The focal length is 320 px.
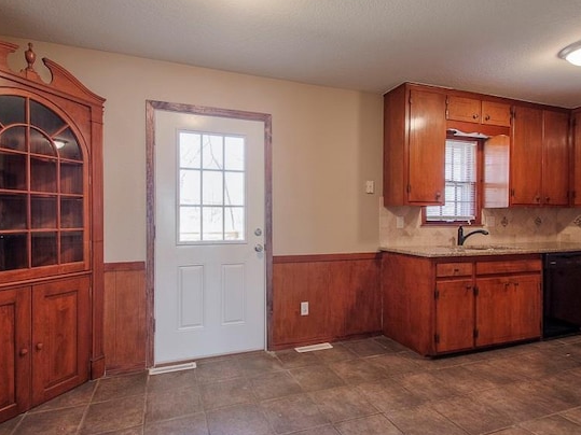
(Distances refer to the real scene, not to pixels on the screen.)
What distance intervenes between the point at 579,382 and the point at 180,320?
2885 mm

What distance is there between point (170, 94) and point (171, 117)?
19 cm

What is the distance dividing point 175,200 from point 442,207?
267cm

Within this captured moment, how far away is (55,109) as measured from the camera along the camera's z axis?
1.97 meters

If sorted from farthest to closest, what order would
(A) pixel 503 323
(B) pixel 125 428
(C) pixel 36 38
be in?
(A) pixel 503 323 > (C) pixel 36 38 > (B) pixel 125 428

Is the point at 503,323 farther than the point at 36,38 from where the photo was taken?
Yes

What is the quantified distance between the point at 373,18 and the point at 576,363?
9.82ft

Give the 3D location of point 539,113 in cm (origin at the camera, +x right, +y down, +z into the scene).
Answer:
(257, -108, 350)

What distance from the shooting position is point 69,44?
2.19m

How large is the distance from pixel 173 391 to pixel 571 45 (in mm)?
3579

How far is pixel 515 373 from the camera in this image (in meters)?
2.46

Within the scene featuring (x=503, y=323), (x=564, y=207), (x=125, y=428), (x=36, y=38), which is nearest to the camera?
(x=125, y=428)

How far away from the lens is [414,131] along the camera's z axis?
9.58 ft

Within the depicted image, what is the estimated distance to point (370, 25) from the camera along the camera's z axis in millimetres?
2052

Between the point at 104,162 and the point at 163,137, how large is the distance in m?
0.46

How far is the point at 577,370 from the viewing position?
2514mm

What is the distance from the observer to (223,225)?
104 inches

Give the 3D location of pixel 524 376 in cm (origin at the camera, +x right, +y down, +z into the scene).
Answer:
(168, 115, 241)

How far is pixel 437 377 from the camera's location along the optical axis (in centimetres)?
237

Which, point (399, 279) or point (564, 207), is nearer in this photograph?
point (399, 279)

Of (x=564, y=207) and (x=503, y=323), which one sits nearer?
(x=503, y=323)

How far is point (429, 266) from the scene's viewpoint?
8.69 ft

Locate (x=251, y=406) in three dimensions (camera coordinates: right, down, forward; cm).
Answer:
(-24, 115, 194)
